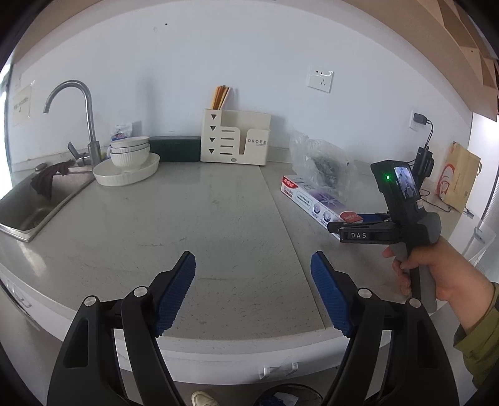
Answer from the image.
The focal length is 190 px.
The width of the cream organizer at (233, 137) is 177 mm.
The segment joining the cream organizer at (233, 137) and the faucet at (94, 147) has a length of 401 mm.
